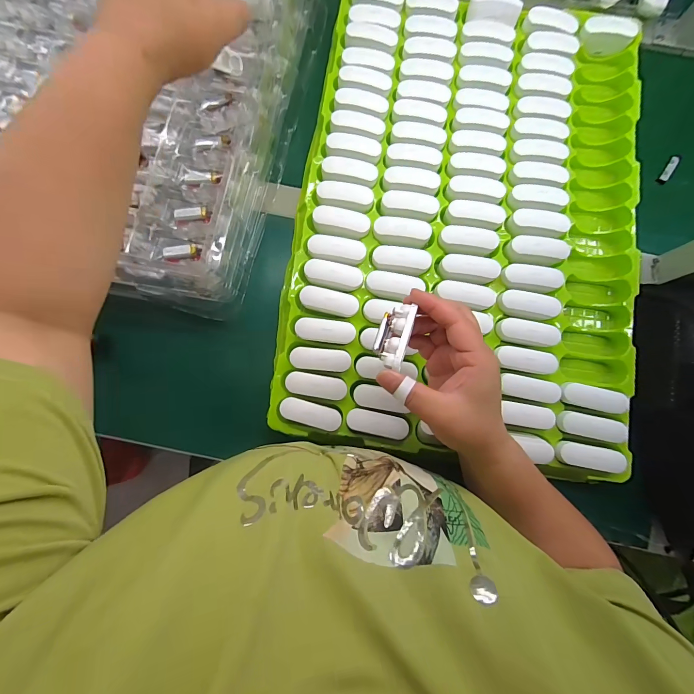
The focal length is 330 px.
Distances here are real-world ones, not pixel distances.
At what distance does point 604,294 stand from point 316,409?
1.199ft

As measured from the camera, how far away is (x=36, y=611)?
12.3 centimetres

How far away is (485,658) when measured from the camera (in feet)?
0.57

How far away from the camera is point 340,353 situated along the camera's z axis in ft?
1.20

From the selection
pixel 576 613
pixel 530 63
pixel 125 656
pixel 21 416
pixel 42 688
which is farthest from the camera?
pixel 530 63

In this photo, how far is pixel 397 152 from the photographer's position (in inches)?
15.36

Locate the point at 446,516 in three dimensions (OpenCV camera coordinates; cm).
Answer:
(7.3, 12.4, 24.4)

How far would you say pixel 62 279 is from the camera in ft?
0.75

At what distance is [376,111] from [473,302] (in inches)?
10.12

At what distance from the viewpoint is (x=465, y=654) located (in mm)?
176

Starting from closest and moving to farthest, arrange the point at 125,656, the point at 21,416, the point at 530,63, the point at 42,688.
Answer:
1. the point at 42,688
2. the point at 125,656
3. the point at 21,416
4. the point at 530,63

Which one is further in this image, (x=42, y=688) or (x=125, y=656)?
(x=125, y=656)

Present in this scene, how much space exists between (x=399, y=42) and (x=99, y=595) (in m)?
0.58

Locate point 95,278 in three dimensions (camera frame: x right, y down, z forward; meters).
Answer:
(-0.189, -0.051, 0.250)

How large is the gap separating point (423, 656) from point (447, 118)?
0.51m

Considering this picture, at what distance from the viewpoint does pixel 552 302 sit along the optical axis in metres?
0.36

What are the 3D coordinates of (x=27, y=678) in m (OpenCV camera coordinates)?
(-0.105, 0.109, 0.110)

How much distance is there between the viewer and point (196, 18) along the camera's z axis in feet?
0.75

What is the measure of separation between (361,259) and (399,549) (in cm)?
28.0

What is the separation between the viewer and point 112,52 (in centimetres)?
20.6

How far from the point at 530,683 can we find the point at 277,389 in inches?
11.29

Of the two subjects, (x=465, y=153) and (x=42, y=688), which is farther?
(x=465, y=153)

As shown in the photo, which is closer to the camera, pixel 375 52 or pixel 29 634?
pixel 29 634
